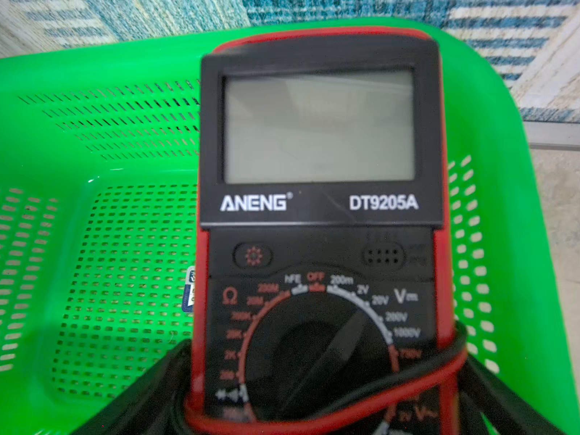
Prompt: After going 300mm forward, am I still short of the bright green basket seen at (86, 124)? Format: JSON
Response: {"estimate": false}

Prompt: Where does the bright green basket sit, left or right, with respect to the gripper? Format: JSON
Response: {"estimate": "left"}

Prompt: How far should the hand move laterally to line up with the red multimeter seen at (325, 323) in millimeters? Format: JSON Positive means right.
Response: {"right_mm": 2}

